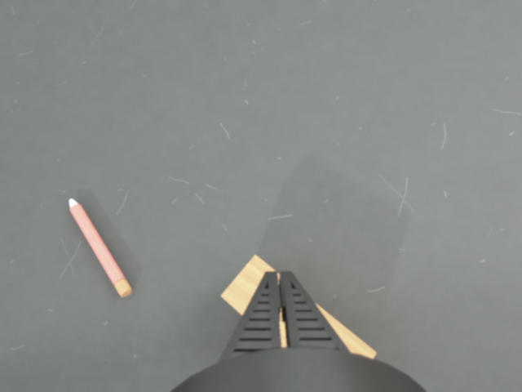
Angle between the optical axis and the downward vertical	28 degrees
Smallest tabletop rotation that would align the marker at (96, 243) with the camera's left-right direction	51 degrees
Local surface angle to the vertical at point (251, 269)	90 degrees
